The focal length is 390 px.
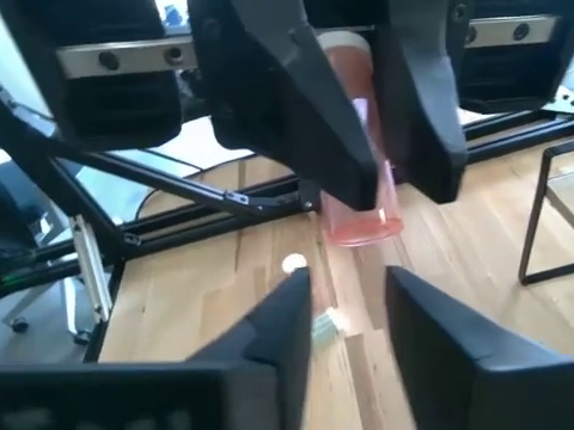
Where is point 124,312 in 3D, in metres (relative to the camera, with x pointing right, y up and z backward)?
(-0.223, -0.135, -0.555)

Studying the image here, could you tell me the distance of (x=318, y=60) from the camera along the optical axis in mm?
94

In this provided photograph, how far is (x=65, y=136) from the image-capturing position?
13.7 cm

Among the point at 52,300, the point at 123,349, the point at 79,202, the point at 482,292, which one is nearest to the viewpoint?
the point at 482,292

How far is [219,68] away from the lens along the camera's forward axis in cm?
12.0

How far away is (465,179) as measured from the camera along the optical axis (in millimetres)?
538

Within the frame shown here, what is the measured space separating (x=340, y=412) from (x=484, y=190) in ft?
1.13

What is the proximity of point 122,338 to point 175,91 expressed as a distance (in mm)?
472

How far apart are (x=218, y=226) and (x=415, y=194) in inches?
11.87

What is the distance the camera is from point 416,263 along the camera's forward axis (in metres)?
0.47

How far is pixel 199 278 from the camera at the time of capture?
559 millimetres

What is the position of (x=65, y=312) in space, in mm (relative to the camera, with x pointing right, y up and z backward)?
(-971, -429, -1777)

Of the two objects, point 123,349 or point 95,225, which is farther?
point 95,225

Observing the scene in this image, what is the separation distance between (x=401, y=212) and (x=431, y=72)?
453 millimetres

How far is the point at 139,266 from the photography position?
0.62 metres

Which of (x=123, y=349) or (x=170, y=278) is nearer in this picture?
(x=123, y=349)

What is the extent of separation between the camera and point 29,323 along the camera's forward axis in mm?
1821

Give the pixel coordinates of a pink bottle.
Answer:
(348, 226)
